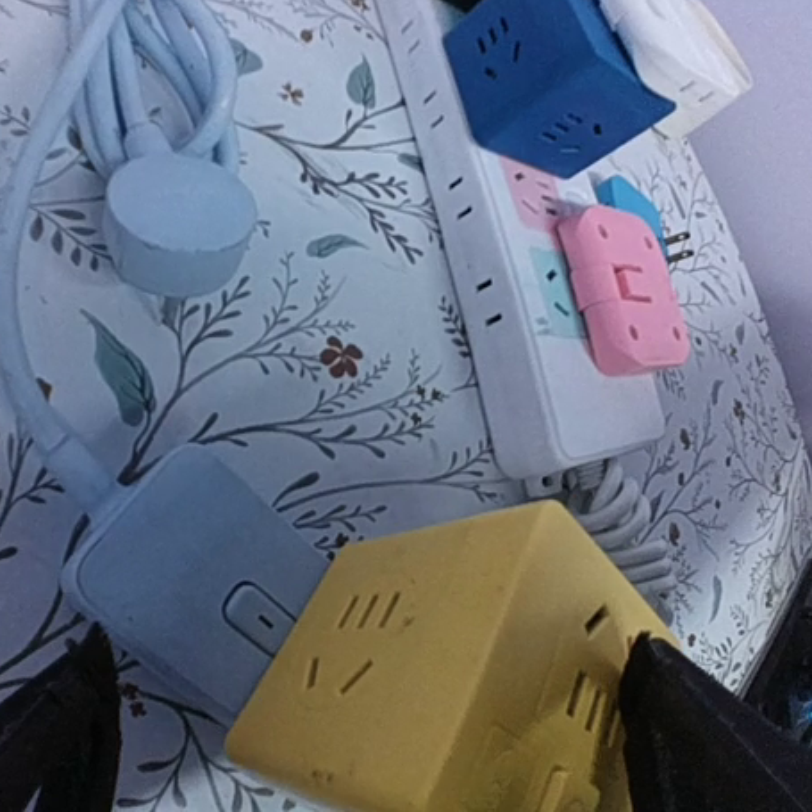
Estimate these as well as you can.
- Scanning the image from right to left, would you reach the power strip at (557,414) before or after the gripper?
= before
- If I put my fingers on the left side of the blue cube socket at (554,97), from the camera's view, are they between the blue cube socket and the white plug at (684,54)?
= no
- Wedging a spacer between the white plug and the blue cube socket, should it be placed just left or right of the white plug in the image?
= left
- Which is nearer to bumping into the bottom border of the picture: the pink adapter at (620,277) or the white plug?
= the pink adapter
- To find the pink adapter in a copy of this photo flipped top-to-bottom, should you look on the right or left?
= right
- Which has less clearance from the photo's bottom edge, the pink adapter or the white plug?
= the pink adapter
